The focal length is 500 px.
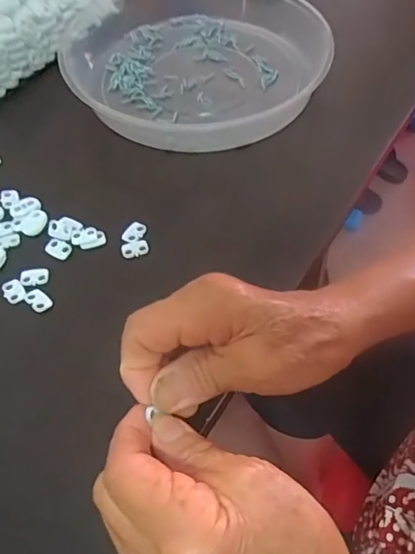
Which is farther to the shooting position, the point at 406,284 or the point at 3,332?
the point at 3,332

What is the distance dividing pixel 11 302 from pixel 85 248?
0.206ft

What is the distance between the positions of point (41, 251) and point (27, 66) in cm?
22.1

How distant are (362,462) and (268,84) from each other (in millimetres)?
394

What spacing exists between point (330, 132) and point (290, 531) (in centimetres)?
36.8

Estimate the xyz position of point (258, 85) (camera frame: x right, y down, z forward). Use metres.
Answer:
(0.050, -0.177, 0.490)

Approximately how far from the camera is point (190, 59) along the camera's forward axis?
0.524 metres

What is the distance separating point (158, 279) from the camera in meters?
0.363

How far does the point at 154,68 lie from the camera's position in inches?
20.21

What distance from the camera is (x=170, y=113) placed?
47.3 cm

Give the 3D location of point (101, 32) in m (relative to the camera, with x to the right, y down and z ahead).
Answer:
(-0.105, -0.245, 0.556)

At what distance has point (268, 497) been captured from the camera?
188mm

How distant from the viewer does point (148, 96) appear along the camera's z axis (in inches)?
19.30

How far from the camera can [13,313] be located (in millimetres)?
352

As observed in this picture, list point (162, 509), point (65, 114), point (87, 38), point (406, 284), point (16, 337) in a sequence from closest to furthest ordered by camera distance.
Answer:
1. point (162, 509)
2. point (406, 284)
3. point (16, 337)
4. point (65, 114)
5. point (87, 38)

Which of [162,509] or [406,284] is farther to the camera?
[406,284]

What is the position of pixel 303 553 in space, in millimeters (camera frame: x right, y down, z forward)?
(37, 107, 182)

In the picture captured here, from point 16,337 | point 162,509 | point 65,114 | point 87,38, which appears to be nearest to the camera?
point 162,509

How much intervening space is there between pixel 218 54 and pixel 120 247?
25.5cm

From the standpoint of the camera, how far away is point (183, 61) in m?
0.522

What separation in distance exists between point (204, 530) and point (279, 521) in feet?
0.103

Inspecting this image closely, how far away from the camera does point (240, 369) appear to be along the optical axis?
22.1 centimetres

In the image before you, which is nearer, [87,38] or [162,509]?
[162,509]
